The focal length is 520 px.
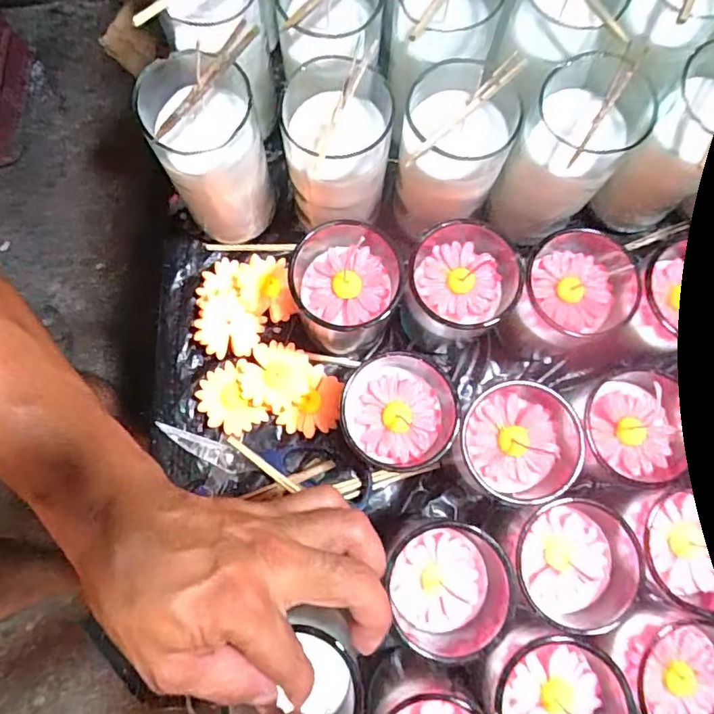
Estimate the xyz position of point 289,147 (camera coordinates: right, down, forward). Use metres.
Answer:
(-0.040, -0.124, 0.307)

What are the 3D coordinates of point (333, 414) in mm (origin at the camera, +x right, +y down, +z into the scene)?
(-17, 42, 385)

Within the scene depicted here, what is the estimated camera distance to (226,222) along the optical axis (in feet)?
1.251

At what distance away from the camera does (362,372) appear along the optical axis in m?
0.333

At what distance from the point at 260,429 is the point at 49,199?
1.088 m

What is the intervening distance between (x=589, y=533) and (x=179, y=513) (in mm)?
237

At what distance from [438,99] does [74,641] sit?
1.162 metres

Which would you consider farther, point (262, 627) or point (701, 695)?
point (701, 695)

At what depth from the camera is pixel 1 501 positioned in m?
1.116

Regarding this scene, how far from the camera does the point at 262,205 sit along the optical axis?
38.6 cm

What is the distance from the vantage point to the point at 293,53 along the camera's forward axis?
0.343m

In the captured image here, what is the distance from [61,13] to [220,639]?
5.270ft

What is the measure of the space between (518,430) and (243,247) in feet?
0.822

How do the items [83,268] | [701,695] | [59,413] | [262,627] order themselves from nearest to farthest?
[262,627]
[59,413]
[701,695]
[83,268]

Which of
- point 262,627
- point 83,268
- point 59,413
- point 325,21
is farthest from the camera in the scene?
point 83,268

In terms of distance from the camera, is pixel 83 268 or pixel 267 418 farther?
pixel 83 268

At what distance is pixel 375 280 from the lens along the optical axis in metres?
0.341

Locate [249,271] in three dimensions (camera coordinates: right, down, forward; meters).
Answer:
(-0.080, -0.064, 0.389)

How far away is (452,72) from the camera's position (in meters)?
0.320

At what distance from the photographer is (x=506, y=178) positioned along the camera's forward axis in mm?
355

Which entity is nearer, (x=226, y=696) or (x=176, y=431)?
(x=226, y=696)

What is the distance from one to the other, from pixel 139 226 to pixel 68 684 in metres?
0.942

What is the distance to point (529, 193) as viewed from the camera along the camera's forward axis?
35.7 cm
